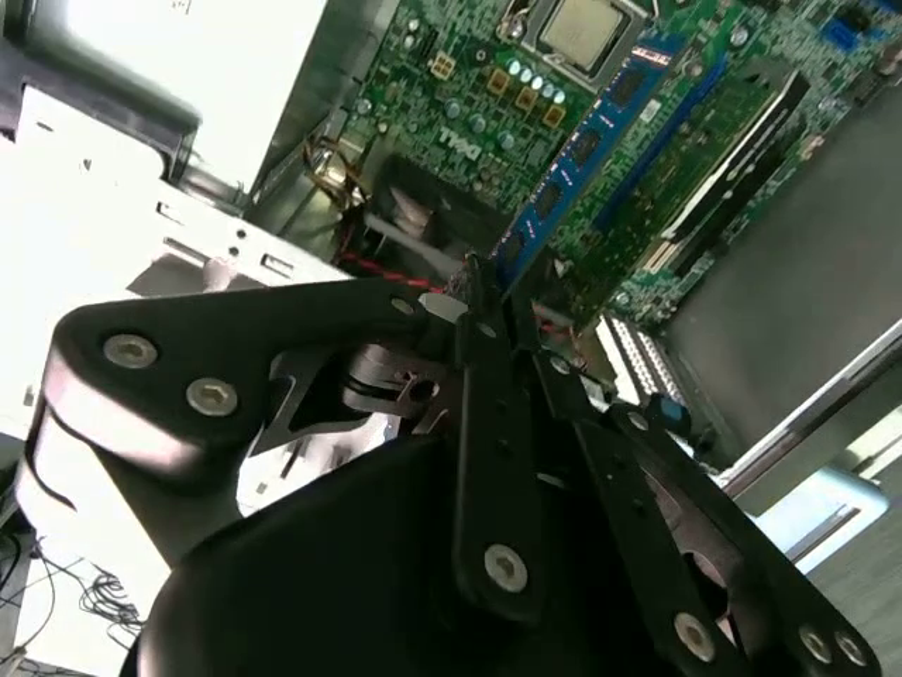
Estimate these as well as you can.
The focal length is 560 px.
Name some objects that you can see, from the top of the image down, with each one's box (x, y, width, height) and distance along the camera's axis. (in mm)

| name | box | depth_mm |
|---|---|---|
| green computer motherboard | [342, 0, 560, 326] | 310 |
| black cable | [79, 567, 65, 83] | 1718 |

